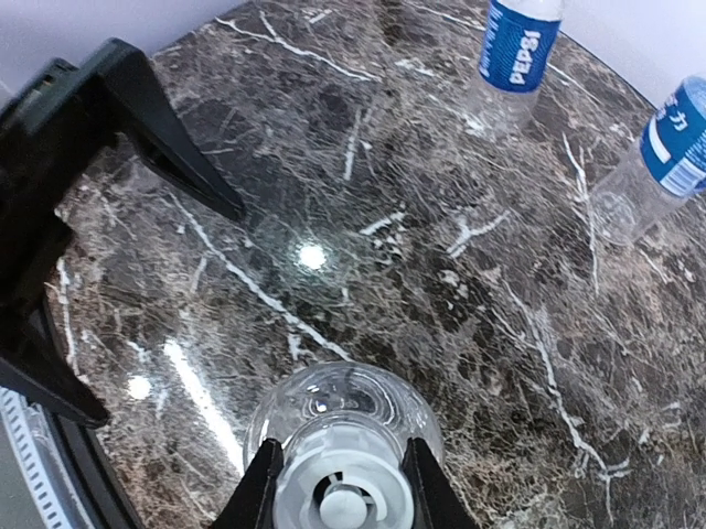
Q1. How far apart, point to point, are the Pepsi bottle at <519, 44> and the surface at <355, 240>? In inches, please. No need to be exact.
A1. Around 8 inches.

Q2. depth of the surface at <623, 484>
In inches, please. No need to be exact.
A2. Around 8 inches.

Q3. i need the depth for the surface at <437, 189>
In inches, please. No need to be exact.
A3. Around 12 inches.

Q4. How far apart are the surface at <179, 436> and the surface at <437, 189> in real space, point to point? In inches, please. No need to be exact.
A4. Around 12 inches.

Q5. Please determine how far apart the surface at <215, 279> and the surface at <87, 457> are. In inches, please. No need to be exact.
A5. Around 8 inches.

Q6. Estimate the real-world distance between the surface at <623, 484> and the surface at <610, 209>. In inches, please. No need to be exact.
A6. Around 9 inches.

